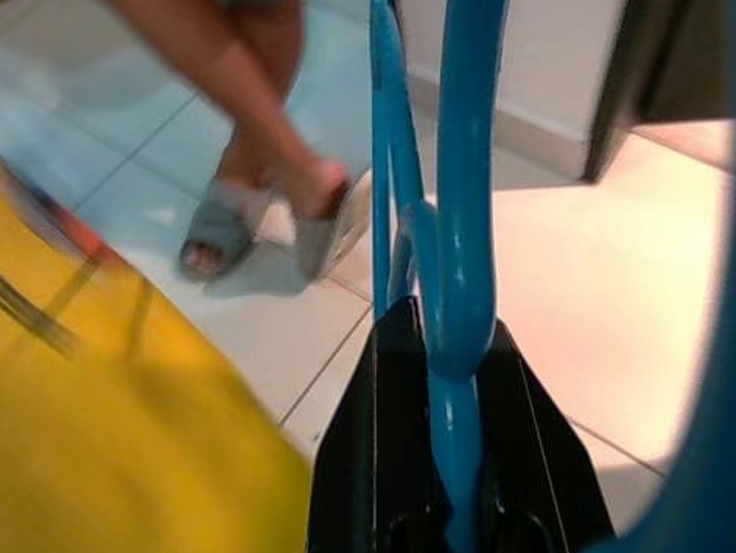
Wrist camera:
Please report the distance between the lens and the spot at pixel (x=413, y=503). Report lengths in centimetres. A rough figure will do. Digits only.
6
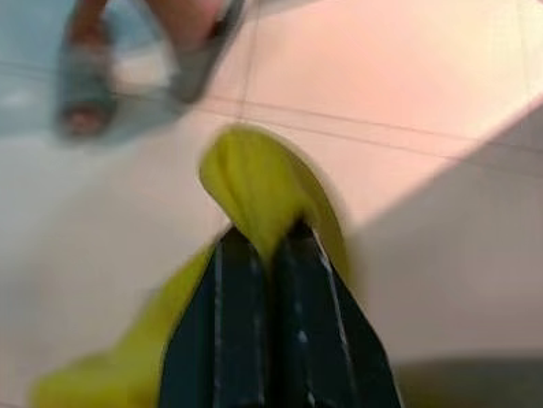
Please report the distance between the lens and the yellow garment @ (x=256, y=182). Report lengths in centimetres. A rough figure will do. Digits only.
10
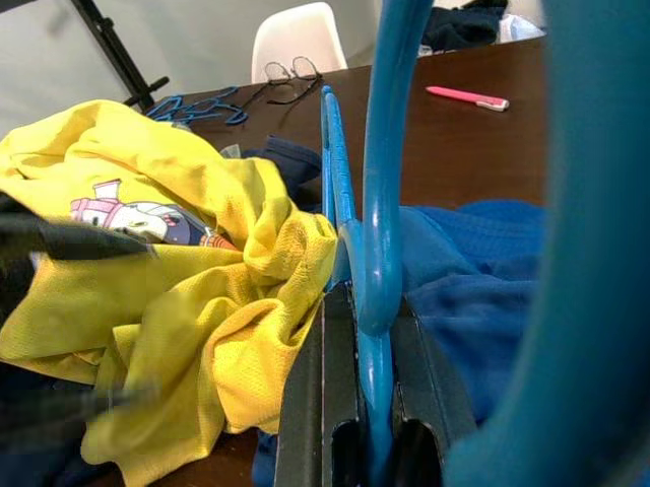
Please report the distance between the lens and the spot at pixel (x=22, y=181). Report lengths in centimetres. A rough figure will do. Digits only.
26
